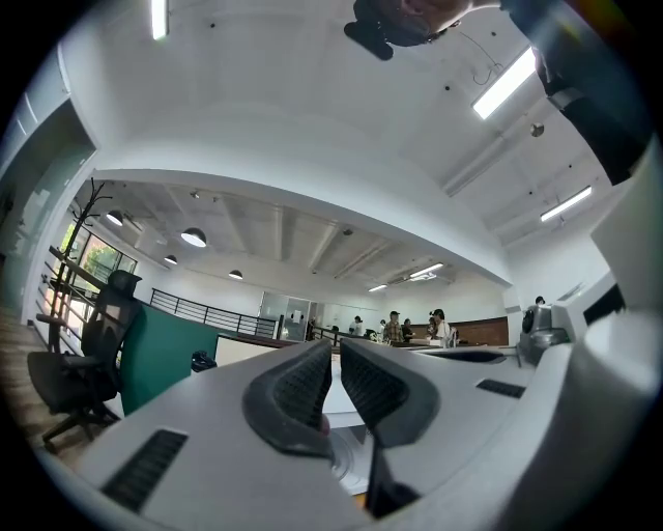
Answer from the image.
The spot at (x=440, y=303) is how far from the spot at (x=447, y=295) in m? Number only.
0.33

Is the spot at (x=260, y=191) more in the foreground than the spot at (x=440, y=303)? True or false?
true

What's the range from the camera to the spot at (x=310, y=197) in m? Number only.
1.24

Need to know if the spot at (x=231, y=162) is further from the camera than the spot at (x=447, y=295). True or false?
false

I'd like the distance from the camera to the spot at (x=219, y=234). I need it in m. Number only.
4.45

